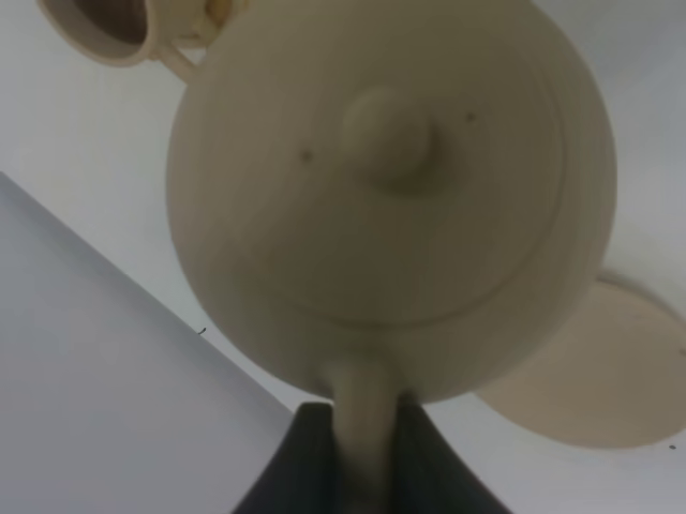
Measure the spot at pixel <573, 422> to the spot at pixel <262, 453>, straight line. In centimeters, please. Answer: 19.1 cm
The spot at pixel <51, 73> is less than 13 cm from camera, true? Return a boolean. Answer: False
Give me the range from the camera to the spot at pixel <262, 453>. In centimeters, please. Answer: 40.0 cm
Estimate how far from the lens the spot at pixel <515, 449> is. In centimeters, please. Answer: 32.7 cm
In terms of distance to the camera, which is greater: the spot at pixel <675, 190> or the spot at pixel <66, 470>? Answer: The spot at pixel <66, 470>
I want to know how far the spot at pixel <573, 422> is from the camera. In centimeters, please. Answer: 29.4 cm
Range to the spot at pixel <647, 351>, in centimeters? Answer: 26.0 cm
